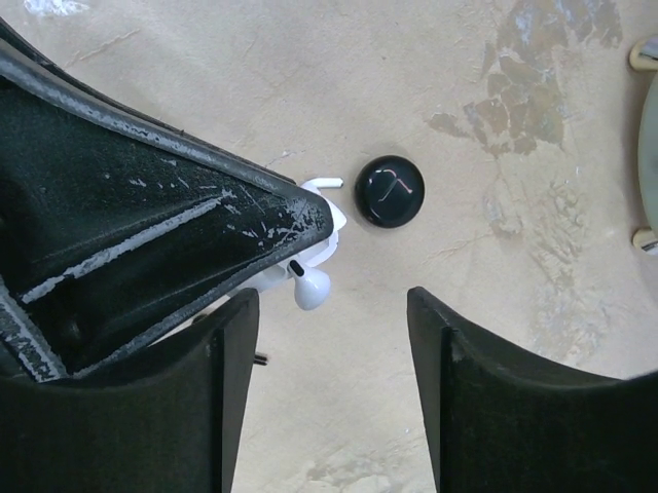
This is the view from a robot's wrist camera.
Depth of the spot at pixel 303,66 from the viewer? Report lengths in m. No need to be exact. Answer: Around 0.25 m
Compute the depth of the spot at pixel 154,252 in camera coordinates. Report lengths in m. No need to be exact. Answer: Around 0.10 m
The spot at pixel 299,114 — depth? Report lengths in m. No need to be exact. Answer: Around 0.26 m
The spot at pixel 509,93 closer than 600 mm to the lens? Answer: Yes
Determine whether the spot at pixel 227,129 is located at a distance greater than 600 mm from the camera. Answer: No
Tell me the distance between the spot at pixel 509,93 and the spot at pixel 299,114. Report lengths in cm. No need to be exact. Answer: Around 16 cm
